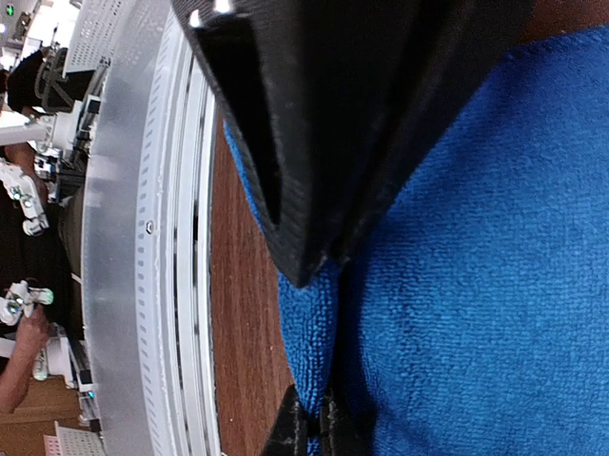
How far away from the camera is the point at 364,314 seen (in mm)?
86

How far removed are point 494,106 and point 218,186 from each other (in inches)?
5.35

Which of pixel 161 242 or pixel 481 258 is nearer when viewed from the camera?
pixel 481 258

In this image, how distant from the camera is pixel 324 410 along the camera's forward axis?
7.5 centimetres

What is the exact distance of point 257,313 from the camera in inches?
5.36

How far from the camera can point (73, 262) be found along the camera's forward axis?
0.687m

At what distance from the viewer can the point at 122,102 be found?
1.214 feet

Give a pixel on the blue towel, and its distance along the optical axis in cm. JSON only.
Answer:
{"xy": [495, 286], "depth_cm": 6.7}

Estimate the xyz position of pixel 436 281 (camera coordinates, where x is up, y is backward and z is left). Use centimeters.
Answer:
(-1.4, -7.6, -3.2)

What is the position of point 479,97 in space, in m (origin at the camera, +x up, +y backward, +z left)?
(0.034, -0.072, -0.044)

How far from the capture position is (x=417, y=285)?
0.259 ft

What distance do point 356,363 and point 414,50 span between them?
0.080m

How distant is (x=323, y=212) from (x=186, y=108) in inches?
7.52

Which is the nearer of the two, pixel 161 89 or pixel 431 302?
pixel 431 302

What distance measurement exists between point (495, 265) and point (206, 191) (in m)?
0.150

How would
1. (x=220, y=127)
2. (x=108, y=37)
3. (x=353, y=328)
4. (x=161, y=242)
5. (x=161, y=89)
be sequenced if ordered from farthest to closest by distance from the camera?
(x=108, y=37)
(x=161, y=89)
(x=161, y=242)
(x=220, y=127)
(x=353, y=328)

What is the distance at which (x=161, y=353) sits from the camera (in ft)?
0.678

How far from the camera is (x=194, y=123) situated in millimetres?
193
